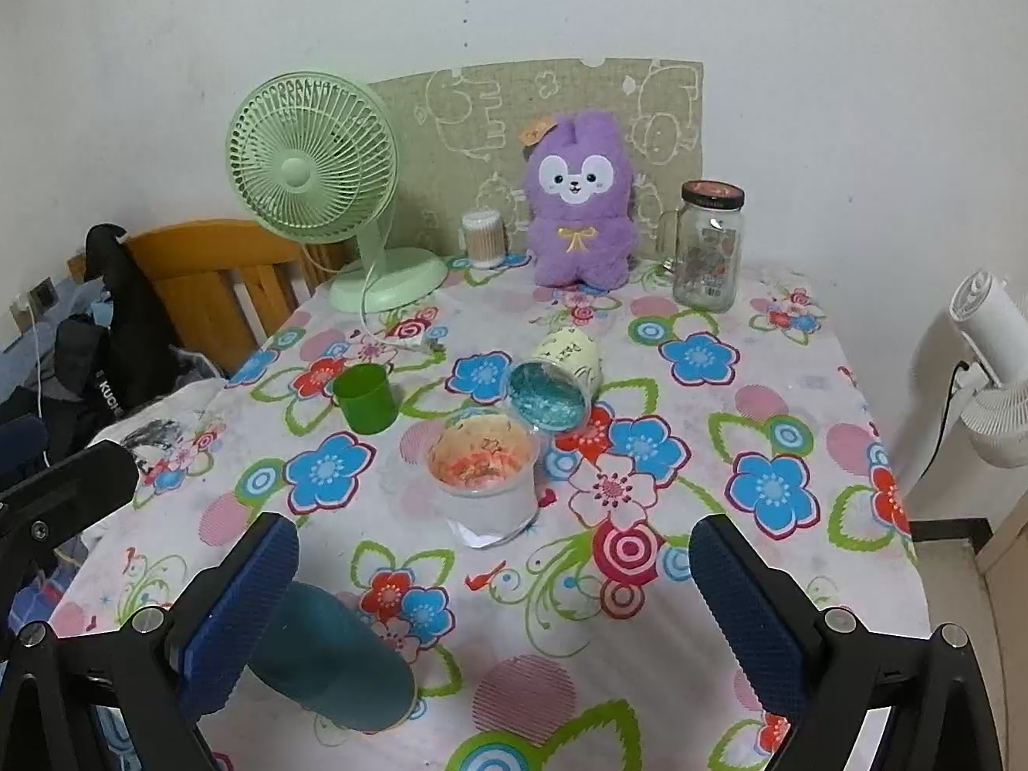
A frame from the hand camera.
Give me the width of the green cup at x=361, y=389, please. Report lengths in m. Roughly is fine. Roughly 0.05 metres
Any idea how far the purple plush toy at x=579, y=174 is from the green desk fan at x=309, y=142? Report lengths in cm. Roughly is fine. Roughly 31 centimetres
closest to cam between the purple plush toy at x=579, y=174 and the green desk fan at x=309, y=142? The green desk fan
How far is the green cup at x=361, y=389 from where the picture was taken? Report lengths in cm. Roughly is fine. Roughly 44 centimetres
